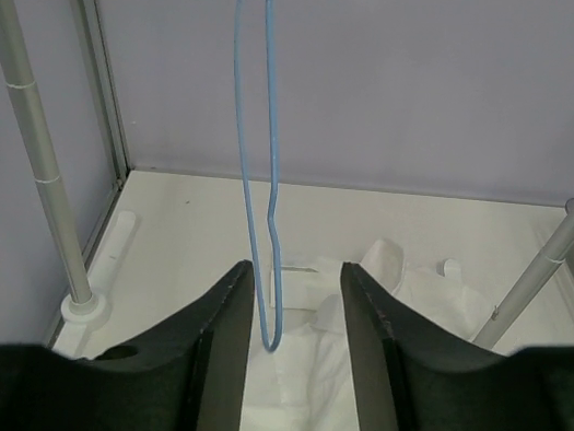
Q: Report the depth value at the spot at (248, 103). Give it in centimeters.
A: Around 75.5 cm.
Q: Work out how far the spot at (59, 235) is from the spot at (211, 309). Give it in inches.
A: About 17.4 in apart.
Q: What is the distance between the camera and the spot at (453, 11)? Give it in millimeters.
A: 633 mm or so.
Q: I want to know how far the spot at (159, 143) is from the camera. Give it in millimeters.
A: Close to 827 mm.
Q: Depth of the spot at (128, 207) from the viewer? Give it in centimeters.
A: It's 76.4 cm away.
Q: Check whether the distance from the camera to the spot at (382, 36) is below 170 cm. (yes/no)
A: yes
